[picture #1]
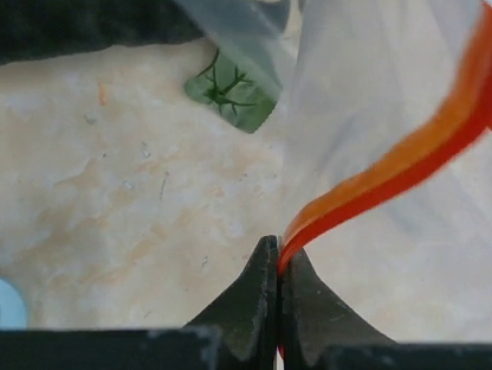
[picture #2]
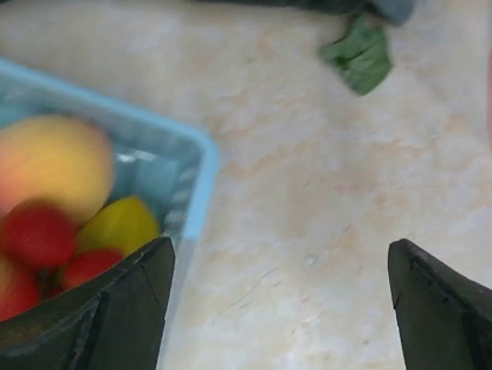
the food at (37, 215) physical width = 4.0 centimetres
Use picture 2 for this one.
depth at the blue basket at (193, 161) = 30.8 centimetres
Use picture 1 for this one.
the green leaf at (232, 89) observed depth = 31.9 centimetres
